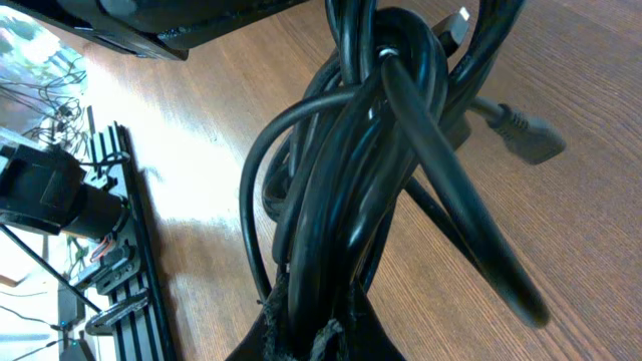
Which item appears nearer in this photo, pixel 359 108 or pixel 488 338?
pixel 359 108

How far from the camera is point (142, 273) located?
401mm

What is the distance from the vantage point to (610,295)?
0.851 feet

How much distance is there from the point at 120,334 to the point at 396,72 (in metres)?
0.454

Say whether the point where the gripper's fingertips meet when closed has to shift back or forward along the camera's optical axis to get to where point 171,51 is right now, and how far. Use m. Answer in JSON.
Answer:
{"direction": "forward", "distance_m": 0.018}

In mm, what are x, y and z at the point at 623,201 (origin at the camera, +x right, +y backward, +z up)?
(267, -282, -19)

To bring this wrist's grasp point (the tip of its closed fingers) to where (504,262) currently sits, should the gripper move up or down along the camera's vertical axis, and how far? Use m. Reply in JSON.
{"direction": "up", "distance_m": 0.017}

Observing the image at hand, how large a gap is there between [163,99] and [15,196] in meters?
0.296

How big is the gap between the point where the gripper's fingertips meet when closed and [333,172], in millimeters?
37

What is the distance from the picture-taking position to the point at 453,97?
104 millimetres

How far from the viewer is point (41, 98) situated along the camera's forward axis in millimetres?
2149

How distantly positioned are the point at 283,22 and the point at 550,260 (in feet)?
1.636

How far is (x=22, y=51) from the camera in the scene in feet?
6.609

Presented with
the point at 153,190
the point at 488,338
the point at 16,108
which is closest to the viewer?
the point at 488,338

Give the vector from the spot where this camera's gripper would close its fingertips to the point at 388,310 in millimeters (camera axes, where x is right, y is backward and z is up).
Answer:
(67, -214, -90)

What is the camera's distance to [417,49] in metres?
0.093

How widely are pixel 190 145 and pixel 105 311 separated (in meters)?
0.243

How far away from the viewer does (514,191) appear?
0.316m

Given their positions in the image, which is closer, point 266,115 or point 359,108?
point 359,108

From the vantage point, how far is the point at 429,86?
0.090m

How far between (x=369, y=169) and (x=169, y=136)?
505mm

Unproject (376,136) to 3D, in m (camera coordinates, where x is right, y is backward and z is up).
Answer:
(0.016, -0.090, 0.012)

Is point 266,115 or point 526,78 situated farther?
point 266,115

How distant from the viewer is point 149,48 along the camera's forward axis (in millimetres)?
109

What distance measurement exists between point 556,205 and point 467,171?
82mm

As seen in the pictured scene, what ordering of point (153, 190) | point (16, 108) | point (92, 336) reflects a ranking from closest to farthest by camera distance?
point (92, 336), point (153, 190), point (16, 108)

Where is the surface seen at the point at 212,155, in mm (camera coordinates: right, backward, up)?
(-154, -471, 33)
